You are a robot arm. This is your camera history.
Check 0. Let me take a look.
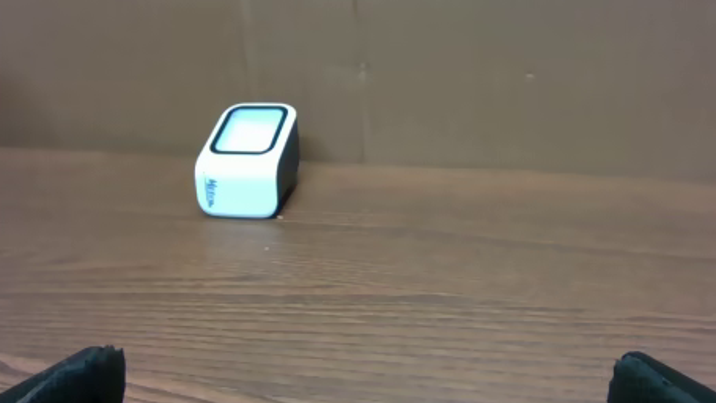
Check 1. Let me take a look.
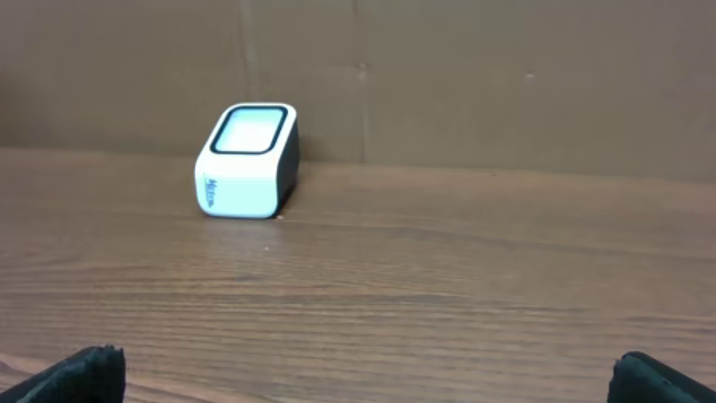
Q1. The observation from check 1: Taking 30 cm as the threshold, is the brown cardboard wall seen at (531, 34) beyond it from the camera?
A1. Yes.

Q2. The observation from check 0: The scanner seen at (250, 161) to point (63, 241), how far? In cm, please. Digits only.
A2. 20.3

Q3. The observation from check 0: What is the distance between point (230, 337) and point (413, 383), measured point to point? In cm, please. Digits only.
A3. 13.8

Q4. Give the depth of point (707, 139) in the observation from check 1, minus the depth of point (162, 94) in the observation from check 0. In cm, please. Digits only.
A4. -15.3

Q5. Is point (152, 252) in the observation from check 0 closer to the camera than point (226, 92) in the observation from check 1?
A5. Yes.

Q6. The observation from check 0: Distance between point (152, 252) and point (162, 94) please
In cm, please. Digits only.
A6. 28.8

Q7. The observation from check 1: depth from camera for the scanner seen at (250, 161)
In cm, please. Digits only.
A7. 51.3

